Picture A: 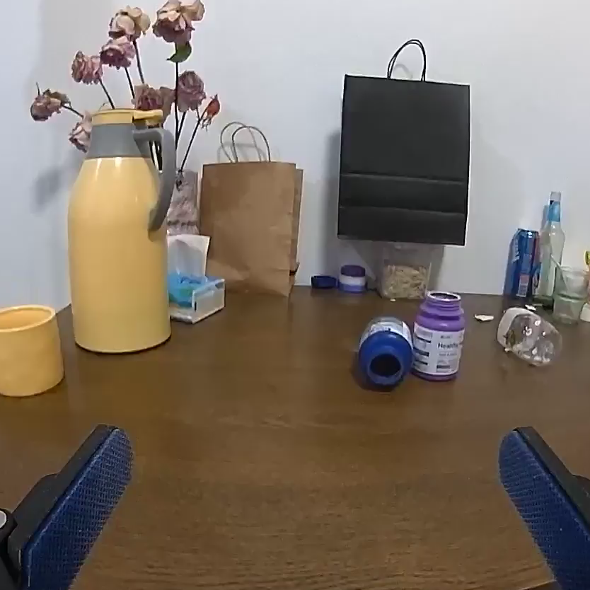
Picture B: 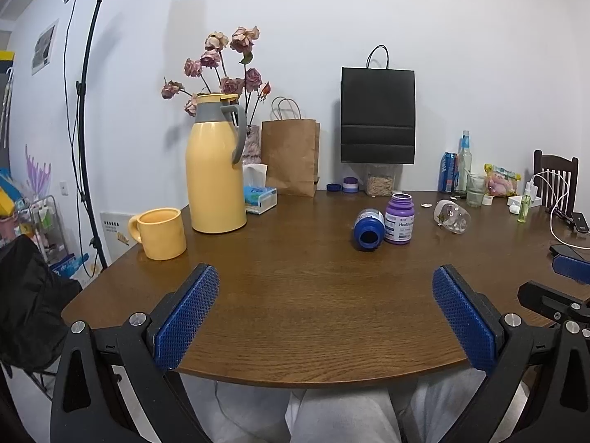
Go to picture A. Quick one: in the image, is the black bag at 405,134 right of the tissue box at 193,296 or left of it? Right
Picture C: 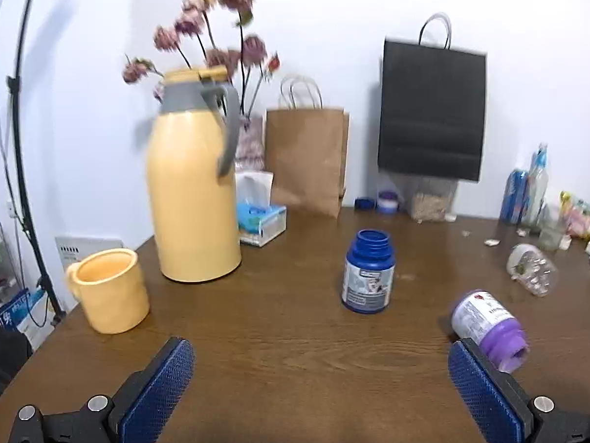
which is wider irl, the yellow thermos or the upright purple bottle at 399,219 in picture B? The yellow thermos
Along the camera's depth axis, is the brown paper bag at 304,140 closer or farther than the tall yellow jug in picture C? Farther
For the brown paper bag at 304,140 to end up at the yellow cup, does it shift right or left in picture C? Left
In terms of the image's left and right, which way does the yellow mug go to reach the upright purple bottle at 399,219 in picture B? Right
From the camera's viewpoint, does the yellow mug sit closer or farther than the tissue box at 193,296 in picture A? Closer
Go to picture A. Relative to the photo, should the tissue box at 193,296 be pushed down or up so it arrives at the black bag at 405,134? Up
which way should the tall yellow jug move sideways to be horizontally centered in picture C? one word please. Right
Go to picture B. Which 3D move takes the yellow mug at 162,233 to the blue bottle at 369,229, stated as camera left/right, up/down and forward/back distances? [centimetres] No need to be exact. 38 centimeters right, 0 centimeters up and 8 centimeters forward
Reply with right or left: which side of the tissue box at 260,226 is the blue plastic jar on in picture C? Right
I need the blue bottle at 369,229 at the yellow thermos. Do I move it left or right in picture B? Left
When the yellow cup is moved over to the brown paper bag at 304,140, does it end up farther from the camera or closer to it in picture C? Farther
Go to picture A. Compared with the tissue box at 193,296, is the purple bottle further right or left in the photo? Right
